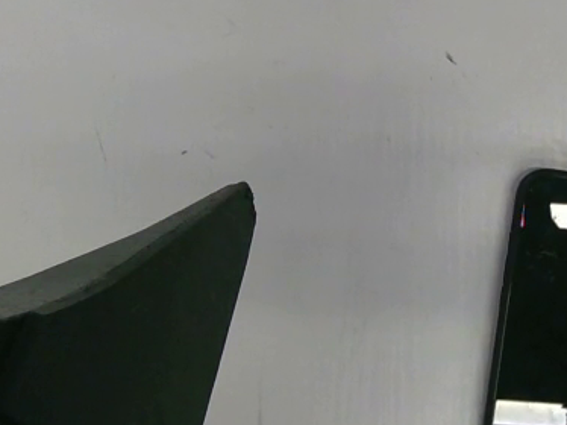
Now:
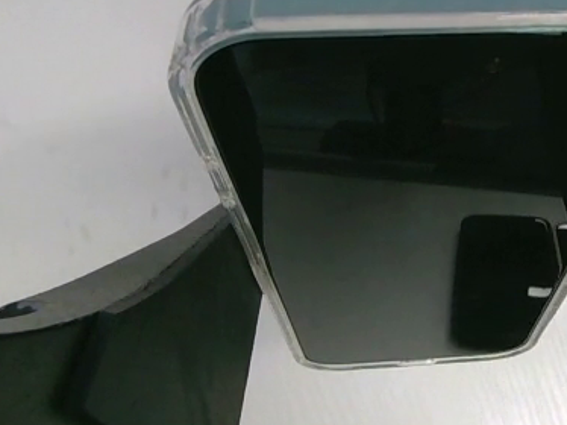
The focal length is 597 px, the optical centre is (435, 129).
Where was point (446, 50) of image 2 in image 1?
moved
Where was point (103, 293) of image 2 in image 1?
on the gripper
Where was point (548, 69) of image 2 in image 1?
moved
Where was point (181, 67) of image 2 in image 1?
moved
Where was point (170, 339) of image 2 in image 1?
on the gripper
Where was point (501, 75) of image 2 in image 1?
moved
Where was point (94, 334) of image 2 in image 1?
on the gripper
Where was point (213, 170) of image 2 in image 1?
moved
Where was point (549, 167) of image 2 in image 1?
moved
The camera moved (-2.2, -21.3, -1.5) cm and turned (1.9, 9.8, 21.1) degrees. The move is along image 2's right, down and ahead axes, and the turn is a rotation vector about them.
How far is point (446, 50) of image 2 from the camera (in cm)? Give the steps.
Match in image 1: it moved, so can't triangulate
Depth by eye ≈ 8.4 cm
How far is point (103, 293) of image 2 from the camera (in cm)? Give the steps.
Match in image 1: it moves with the camera, so can't triangulate
Depth by eye ≈ 8.1 cm
